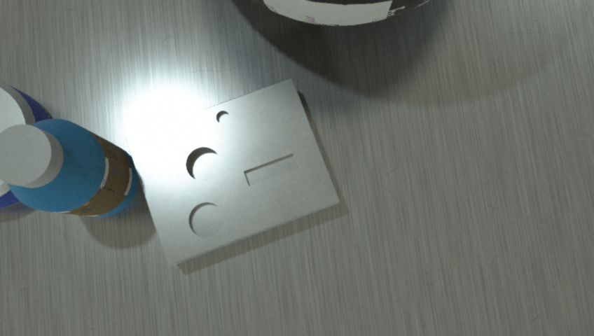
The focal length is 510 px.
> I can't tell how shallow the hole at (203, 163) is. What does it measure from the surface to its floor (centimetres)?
About 1.1 cm
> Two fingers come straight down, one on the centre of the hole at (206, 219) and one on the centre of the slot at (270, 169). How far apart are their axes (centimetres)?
About 5.2 cm
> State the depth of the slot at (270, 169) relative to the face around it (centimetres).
About 0.4 cm
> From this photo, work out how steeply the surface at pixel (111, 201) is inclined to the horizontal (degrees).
About 90°
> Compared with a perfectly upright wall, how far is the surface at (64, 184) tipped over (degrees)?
About 31°
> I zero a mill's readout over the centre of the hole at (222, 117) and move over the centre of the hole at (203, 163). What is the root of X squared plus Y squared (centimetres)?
About 3.3 cm
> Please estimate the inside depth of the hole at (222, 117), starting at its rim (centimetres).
About 0.5 cm
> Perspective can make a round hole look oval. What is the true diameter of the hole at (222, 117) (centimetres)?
About 0.9 cm
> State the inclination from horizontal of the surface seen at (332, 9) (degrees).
About 81°
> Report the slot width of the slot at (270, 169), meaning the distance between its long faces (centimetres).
About 1.0 cm
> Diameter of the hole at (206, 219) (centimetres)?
About 2.2 cm
